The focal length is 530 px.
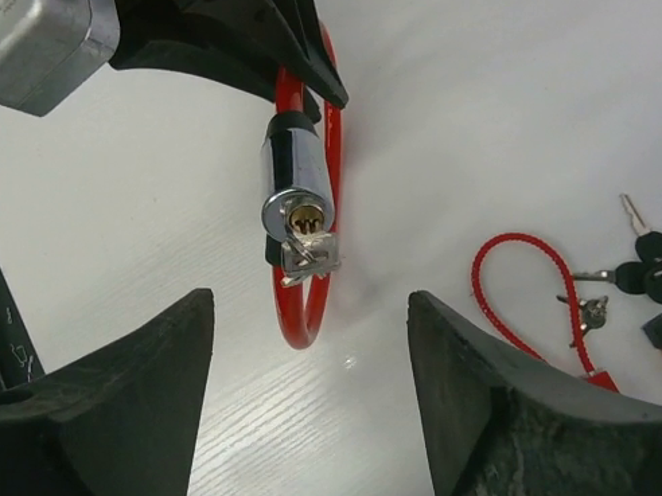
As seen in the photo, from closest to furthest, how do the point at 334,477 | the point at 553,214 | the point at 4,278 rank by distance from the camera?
the point at 334,477, the point at 553,214, the point at 4,278

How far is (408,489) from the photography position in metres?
0.342

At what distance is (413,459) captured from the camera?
0.346 metres

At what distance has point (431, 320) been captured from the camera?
123 mm

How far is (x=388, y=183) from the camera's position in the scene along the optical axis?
0.385 m

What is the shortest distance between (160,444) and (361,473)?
0.905 ft

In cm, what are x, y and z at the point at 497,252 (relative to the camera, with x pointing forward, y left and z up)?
(36.9, -11.5, -0.3)

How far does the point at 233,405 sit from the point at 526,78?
31.9 centimetres

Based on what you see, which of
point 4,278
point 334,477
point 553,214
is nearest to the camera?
point 334,477

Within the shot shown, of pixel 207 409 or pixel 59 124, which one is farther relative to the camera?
pixel 59 124

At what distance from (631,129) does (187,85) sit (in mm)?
335

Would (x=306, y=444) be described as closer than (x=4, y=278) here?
Yes

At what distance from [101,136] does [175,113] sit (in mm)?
63

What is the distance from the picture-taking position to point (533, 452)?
0.067m

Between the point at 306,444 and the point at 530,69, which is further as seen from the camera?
the point at 530,69

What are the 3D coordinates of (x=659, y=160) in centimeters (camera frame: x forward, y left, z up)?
(37.4, -23.1, 6.2)

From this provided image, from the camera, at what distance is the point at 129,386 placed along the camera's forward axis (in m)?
0.083

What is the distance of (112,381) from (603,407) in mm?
71

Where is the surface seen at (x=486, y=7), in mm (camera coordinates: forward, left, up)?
(408, -121, 188)

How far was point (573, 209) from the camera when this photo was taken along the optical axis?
37.1cm

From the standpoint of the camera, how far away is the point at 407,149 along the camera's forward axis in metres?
0.389

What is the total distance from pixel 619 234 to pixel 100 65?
347mm

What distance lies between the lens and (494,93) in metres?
0.393
